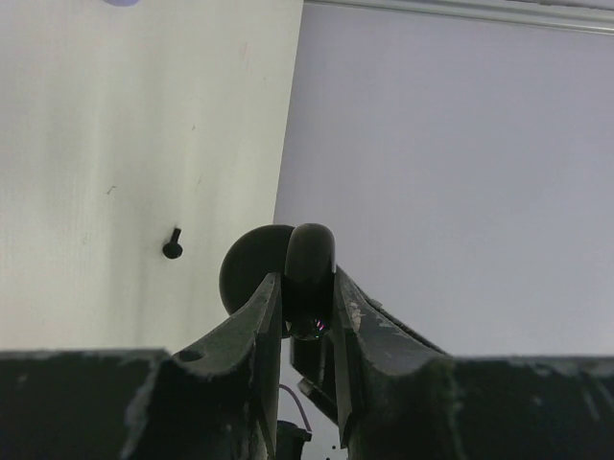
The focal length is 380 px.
camera distance difference the point at (x=67, y=304) vs the point at (x=40, y=77) (cm) = 4.6
d(the point at (x=353, y=25), the point at (x=333, y=35)) (cm) = 4.4
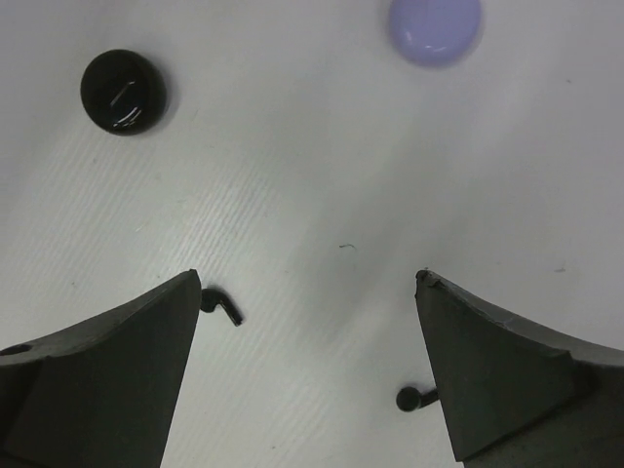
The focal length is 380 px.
camera distance difference the point at (x=516, y=289) vs the point at (x=62, y=347) (cm) = 14.7
d(the point at (x=307, y=21), the point at (x=162, y=85)) (cm) = 9.4
